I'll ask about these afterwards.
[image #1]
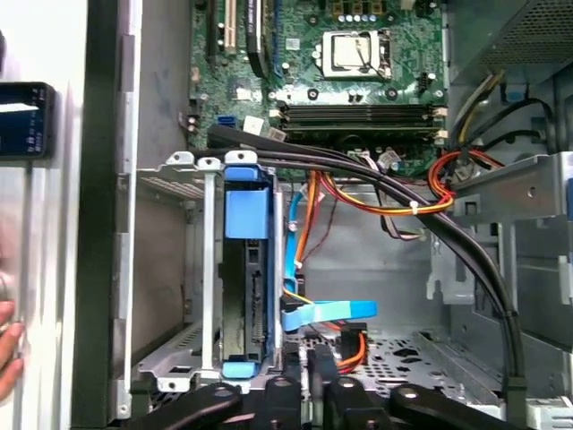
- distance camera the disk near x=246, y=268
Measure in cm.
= 19.6
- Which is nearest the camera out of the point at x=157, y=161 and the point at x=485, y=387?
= point at x=485, y=387
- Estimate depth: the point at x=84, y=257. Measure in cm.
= 17.9
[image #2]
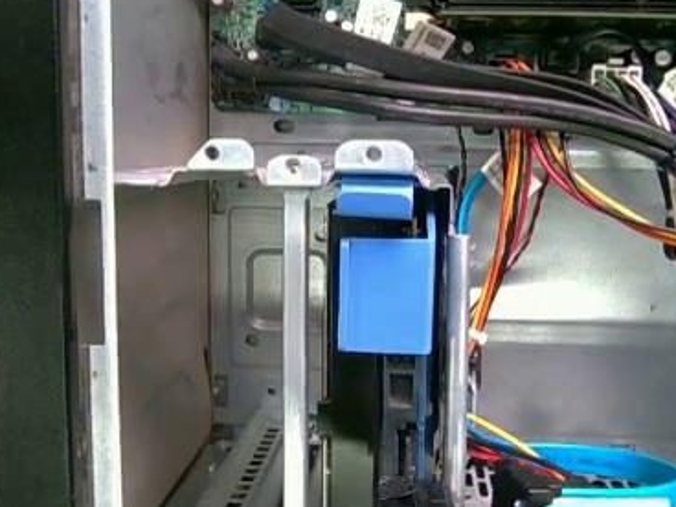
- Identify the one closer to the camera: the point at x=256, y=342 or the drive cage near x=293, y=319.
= drive cage near x=293, y=319
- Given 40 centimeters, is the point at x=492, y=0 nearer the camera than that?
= Yes.
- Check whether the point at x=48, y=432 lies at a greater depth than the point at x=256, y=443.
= No.
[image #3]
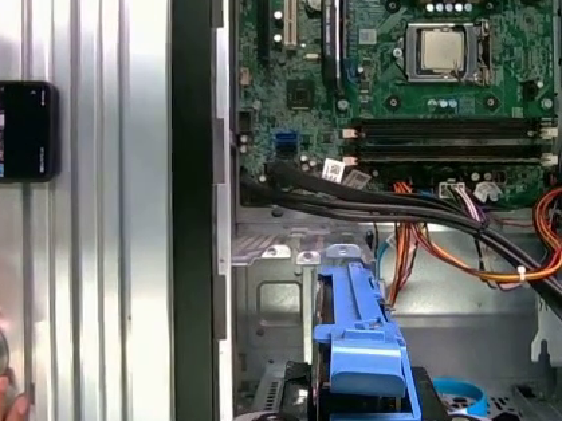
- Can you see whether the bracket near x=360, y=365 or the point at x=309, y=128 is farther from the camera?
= point at x=309, y=128
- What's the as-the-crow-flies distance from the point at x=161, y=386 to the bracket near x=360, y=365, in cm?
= 36.0
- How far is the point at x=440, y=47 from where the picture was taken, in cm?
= 38.5
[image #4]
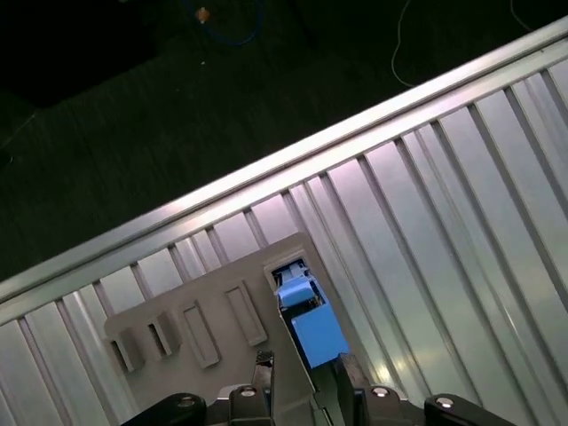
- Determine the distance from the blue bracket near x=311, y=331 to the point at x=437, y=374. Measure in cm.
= 22.4
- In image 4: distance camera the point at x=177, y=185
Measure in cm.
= 113.8
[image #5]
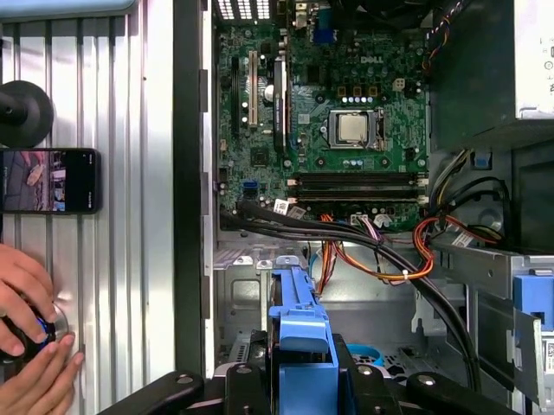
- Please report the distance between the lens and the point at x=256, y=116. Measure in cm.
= 38.8
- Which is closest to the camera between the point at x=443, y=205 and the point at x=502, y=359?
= point at x=502, y=359
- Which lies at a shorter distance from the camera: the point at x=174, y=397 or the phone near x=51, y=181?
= point at x=174, y=397
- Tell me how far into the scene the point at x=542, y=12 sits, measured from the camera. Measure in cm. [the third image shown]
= 38.2
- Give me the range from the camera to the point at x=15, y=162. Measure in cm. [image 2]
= 15.1
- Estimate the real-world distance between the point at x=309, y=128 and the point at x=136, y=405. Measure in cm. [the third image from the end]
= 26.4
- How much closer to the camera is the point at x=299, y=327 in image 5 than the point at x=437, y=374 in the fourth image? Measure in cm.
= 20.9
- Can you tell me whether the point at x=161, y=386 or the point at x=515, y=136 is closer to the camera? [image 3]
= point at x=515, y=136
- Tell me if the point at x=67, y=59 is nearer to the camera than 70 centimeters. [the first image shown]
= Yes.
